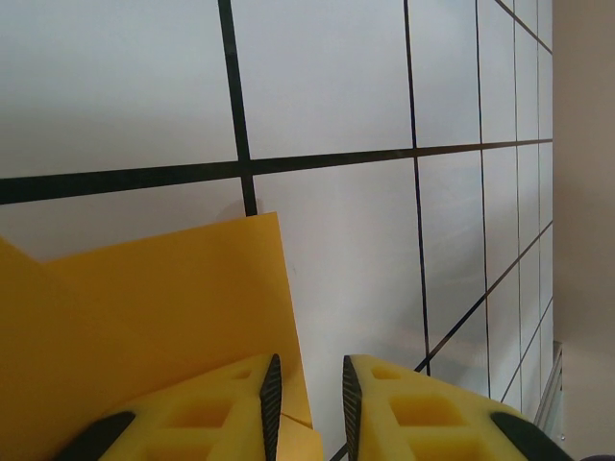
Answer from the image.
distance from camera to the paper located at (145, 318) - 7.3 cm
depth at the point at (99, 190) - 7.0 cm
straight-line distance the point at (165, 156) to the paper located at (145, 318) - 3.3 cm
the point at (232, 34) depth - 9.2 cm
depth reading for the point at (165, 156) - 8.0 cm
